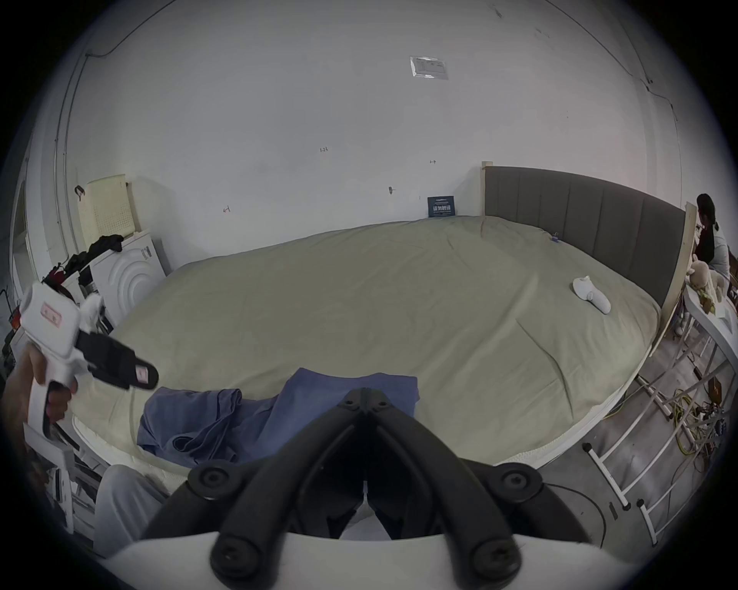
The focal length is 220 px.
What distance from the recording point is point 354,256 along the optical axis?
74.3 centimetres

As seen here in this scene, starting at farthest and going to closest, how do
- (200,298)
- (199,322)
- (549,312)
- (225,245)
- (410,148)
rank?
(225,245) → (410,148) → (200,298) → (199,322) → (549,312)

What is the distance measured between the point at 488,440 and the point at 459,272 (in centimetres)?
44.1

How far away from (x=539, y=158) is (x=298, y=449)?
1.958m

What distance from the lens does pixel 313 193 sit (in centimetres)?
110.2

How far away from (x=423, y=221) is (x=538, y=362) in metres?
0.978

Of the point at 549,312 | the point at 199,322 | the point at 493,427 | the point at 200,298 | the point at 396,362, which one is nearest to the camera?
the point at 493,427

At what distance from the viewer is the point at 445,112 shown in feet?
3.056

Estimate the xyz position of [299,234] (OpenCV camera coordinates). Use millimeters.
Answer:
(-405, -355, 1202)

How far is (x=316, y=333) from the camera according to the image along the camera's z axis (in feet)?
1.359

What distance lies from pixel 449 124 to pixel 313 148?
2.629ft

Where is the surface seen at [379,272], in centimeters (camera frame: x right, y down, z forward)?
(2.9, -6.6, 61.2)

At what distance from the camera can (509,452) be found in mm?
178

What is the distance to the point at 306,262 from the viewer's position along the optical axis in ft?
2.494

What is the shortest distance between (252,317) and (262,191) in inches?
35.93

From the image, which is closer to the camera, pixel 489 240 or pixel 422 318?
pixel 422 318

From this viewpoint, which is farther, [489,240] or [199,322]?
[489,240]

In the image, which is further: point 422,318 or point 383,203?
point 383,203

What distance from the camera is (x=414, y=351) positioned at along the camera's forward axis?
13.68 inches

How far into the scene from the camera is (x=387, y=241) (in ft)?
2.789

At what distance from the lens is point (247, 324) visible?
18.12 inches

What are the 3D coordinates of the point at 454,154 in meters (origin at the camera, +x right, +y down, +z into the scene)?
(0.510, -0.842, 1.068)

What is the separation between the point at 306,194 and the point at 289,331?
94.3 centimetres
